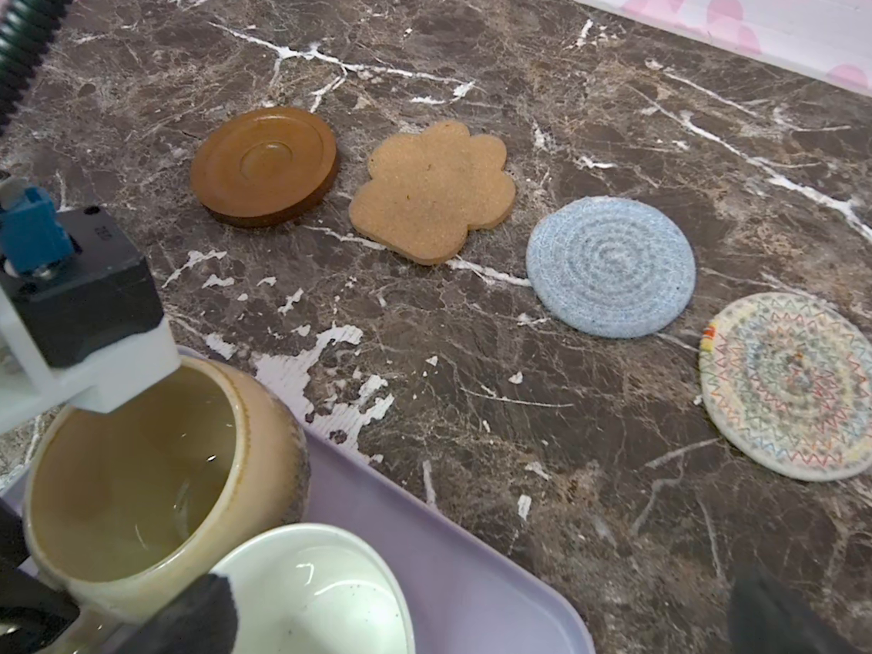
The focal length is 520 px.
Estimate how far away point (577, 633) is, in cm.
23.5
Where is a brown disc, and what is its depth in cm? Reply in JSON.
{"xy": [263, 170], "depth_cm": 39.5}
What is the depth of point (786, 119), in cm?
40.9
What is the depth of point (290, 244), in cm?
36.8
